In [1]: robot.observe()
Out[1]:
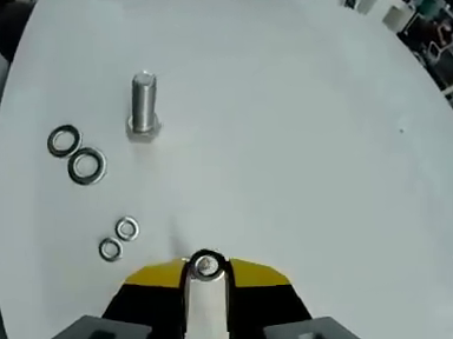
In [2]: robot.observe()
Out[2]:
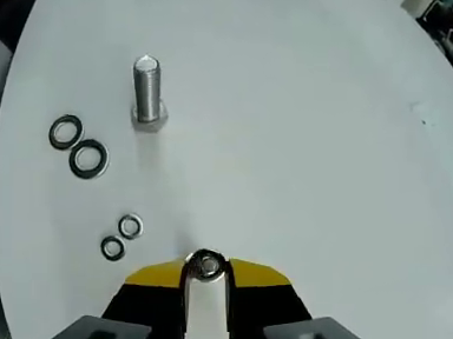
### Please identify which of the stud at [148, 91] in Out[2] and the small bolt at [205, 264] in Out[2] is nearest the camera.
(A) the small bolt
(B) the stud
(A)

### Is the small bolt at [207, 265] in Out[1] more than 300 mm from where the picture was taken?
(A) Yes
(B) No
(B)

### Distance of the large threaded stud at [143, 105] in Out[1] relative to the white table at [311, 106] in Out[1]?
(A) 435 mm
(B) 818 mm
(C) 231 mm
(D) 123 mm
(C)

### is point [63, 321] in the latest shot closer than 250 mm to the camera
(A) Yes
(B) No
(A)

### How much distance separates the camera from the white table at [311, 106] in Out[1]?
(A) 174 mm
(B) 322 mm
(B)

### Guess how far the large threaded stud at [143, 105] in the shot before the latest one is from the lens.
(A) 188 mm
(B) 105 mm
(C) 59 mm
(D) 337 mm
(A)

